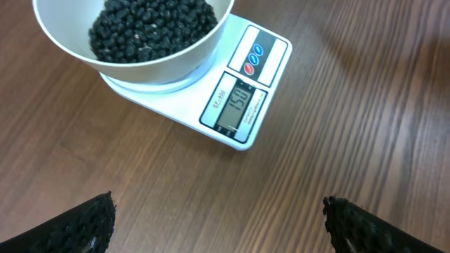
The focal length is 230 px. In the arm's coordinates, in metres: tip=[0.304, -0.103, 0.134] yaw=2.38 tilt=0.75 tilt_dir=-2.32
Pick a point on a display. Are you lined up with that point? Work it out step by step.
Display: pixel (228, 121)
Where the gripper would land if lowered straight down: (225, 201)
Error right in the picture: about 0.003 m
Error up in the picture: about 0.081 m
Picture right, in the arm's axes = (cos(yaw), sin(yaw)) = (cos(2.38), sin(2.38)) = (-0.724, 0.690)
Picture up, in the arm's axes = (-sin(yaw), cos(yaw)) = (-0.690, -0.724)
Move = error right * picture right + error up * picture up = 0.003 * (-0.724, 0.690) + 0.081 * (-0.690, -0.724) = (-0.058, -0.057) m
Goal = tip + move = (0.304, -0.103) + (-0.058, -0.057) = (0.246, -0.160) m
Length of the move = sqrt((-0.058)^2 + (-0.057)^2) = 0.081 m
Lined up (within 0.02 m)? 0.081 >= 0.02, so no
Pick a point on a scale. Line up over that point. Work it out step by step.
Scale: pixel (218, 100)
Where the gripper would land if lowered straight down: (225, 201)
Error right in the picture: about -0.009 m
Error up in the picture: about 0.105 m
Picture right, in the arm's axes = (cos(yaw), sin(yaw)) = (cos(2.38), sin(2.38)) = (-0.724, 0.690)
Picture up, in the arm's axes = (-sin(yaw), cos(yaw)) = (-0.690, -0.724)
Move = error right * picture right + error up * picture up = -0.009 * (-0.724, 0.690) + 0.105 * (-0.690, -0.724) = (-0.066, -0.082) m
Goal = tip + move = (0.304, -0.103) + (-0.066, -0.082) = (0.238, -0.185) m
Length of the move = sqrt((-0.066)^2 + (-0.082)^2) = 0.105 m
Lined up before the move (within 0.02 m)? 0.105 >= 0.02, so no
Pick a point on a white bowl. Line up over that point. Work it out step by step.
White bowl: pixel (66, 17)
Where the gripper would land if lowered straight down: (225, 201)
Error right in the picture: about -0.148 m
Error up in the picture: about 0.161 m
Picture right, in the arm's axes = (cos(yaw), sin(yaw)) = (cos(2.38), sin(2.38)) = (-0.724, 0.690)
Picture up, in the arm's axes = (-sin(yaw), cos(yaw)) = (-0.690, -0.724)
Move = error right * picture right + error up * picture up = -0.148 * (-0.724, 0.690) + 0.161 * (-0.690, -0.724) = (-0.004, -0.219) m
Goal = tip + move = (0.304, -0.103) + (-0.004, -0.219) = (0.300, -0.322) m
Length of the move = sqrt((-0.004)^2 + (-0.219)^2) = 0.219 m
Lined up before the move (within 0.02 m)? 0.219 >= 0.02, so no
